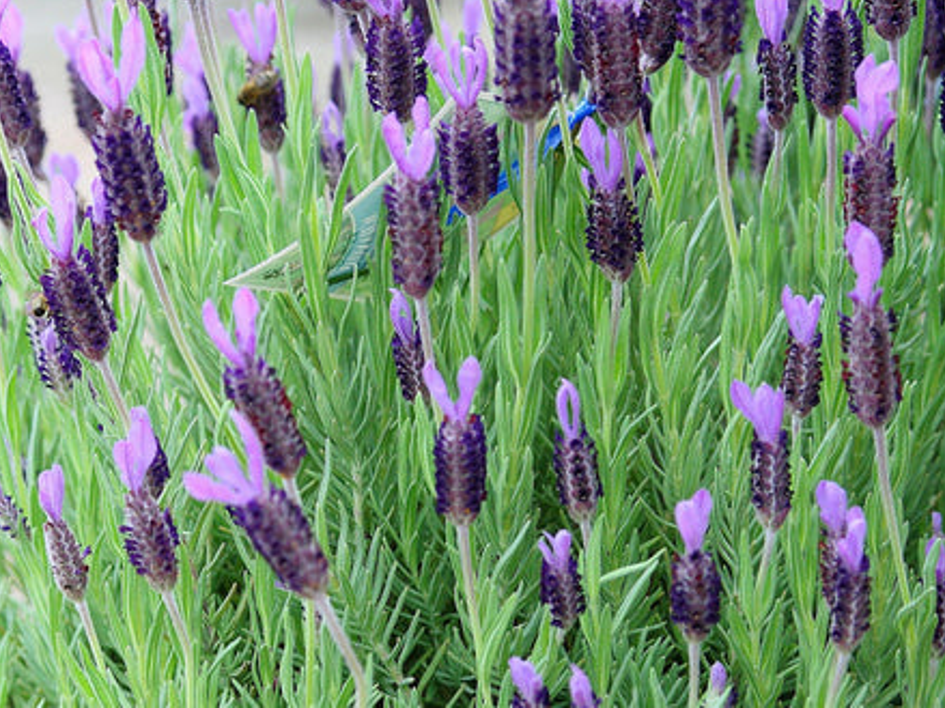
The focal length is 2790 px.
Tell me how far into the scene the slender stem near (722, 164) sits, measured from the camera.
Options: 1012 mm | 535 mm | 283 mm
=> 535 mm
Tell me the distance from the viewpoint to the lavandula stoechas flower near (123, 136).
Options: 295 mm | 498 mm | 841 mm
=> 498 mm
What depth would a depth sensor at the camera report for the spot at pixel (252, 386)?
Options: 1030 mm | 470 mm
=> 470 mm
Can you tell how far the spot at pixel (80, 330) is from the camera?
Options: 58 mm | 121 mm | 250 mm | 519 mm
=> 519 mm
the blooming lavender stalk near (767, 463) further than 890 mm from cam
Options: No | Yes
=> No
